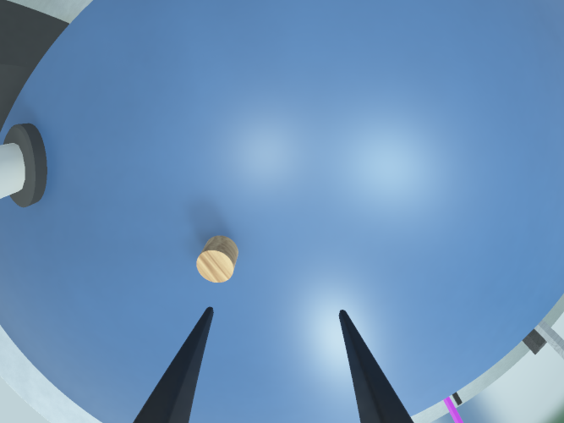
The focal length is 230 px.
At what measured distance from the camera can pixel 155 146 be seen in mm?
151

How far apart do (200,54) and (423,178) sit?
193 millimetres

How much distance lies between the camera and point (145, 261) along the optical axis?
0.18m

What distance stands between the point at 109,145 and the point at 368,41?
21.4 cm

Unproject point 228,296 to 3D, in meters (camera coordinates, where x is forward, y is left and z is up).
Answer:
(0.193, 0.047, -0.074)

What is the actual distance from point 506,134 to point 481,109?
0.05 metres

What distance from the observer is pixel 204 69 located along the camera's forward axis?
135 millimetres

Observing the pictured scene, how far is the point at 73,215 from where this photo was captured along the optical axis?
165 mm

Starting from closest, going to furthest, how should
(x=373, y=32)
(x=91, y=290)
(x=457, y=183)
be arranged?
(x=373, y=32) → (x=457, y=183) → (x=91, y=290)

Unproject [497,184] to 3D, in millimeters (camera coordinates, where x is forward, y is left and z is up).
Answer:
(167, -221, 27)

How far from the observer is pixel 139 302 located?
19.6 cm

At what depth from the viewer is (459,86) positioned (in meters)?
0.14

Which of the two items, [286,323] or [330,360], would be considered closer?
[286,323]

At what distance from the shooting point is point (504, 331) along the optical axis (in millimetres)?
259

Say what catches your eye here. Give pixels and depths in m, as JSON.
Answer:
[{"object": "cylinder", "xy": [217, 259], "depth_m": 0.153}]

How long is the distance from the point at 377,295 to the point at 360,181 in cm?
11.2

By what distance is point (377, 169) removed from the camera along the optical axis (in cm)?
16.1

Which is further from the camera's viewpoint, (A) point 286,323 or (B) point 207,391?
(B) point 207,391
